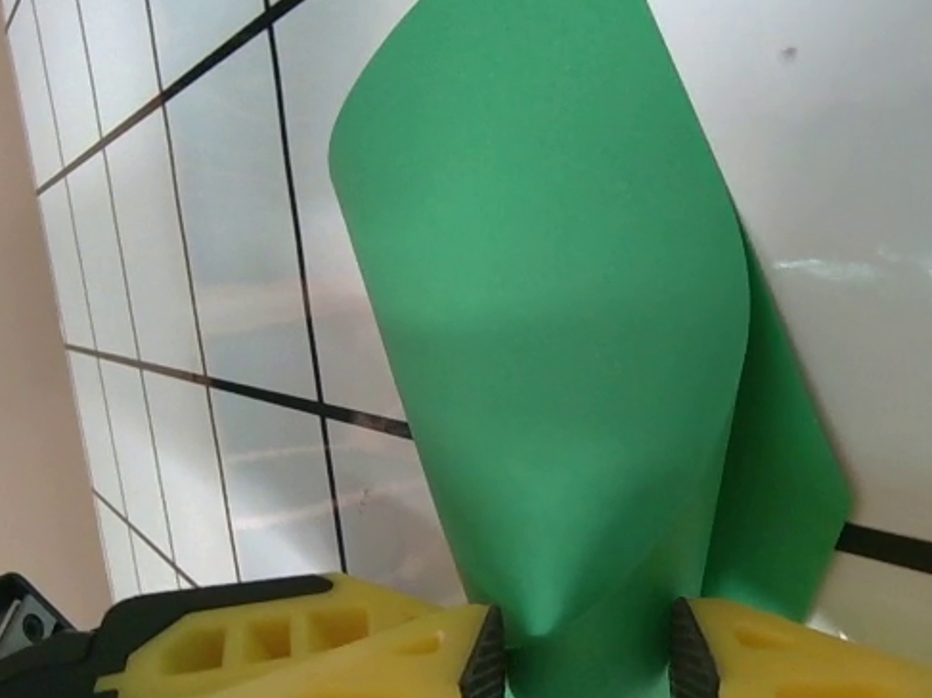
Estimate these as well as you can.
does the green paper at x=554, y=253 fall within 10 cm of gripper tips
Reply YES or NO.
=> YES
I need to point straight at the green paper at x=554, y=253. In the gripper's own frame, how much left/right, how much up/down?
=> left by 0.5 cm and up by 3.5 cm
